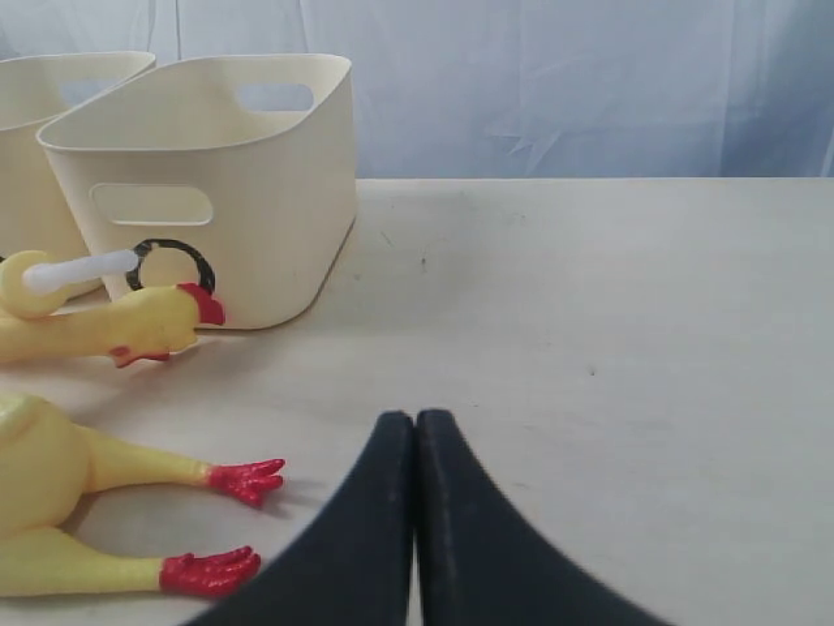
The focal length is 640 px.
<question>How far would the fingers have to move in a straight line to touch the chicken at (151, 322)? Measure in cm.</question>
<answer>around 33.2 cm</answer>
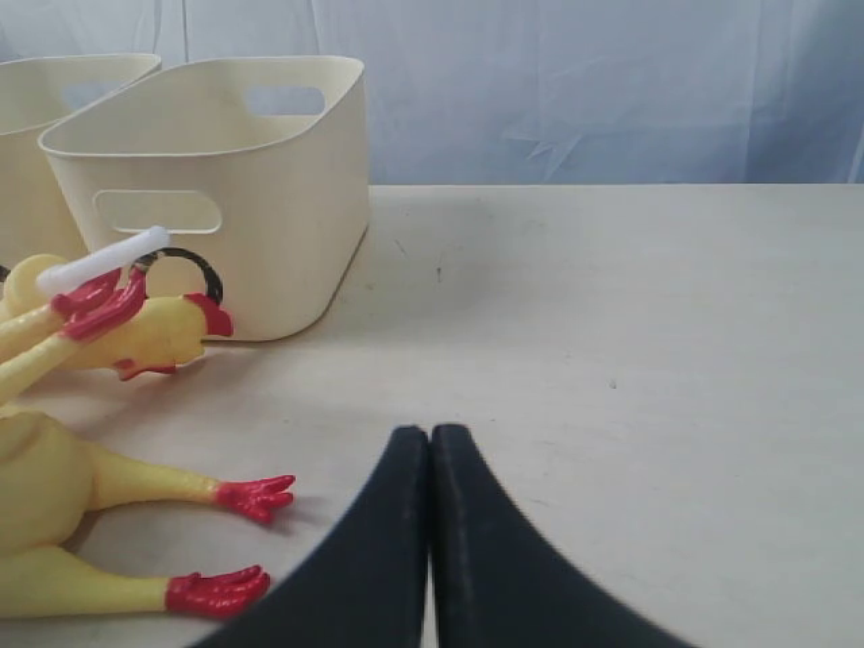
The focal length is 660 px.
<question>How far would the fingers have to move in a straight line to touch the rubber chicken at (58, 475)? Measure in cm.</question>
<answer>around 25.8 cm</answer>
